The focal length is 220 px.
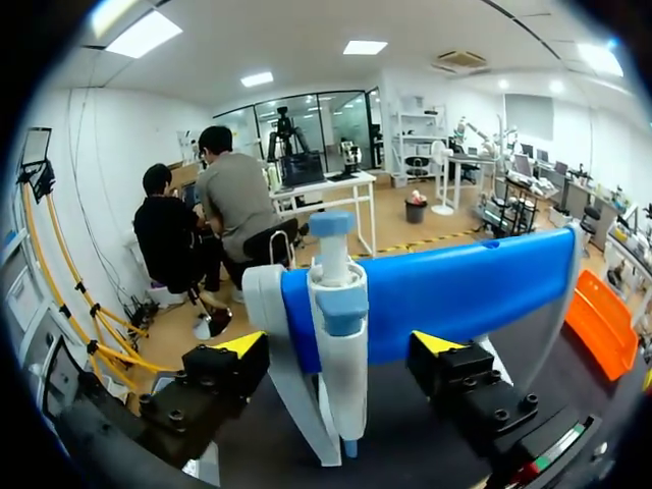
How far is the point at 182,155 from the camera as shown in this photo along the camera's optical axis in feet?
9.187

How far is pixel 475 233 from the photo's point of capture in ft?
6.903

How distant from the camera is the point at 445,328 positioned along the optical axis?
0.422ft

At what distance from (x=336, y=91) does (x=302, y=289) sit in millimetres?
5863

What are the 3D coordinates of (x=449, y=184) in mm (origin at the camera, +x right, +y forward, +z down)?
(2032, 3367, -1257)

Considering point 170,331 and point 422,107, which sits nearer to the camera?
point 170,331

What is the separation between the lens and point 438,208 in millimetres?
2733

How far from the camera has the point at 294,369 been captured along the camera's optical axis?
125mm

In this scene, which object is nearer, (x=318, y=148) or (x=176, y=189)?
(x=176, y=189)

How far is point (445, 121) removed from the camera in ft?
11.778

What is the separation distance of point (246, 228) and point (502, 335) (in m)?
1.119

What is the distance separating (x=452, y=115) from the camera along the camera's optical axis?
3590 millimetres

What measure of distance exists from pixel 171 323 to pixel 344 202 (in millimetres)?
1856

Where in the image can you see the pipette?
(339,306)

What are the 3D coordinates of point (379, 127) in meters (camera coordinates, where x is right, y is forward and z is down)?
(1.098, 4.785, -3.255)

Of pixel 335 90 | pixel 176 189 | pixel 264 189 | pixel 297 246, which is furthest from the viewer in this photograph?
pixel 335 90

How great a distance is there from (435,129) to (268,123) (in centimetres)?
393.3

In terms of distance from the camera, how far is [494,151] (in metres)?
1.818
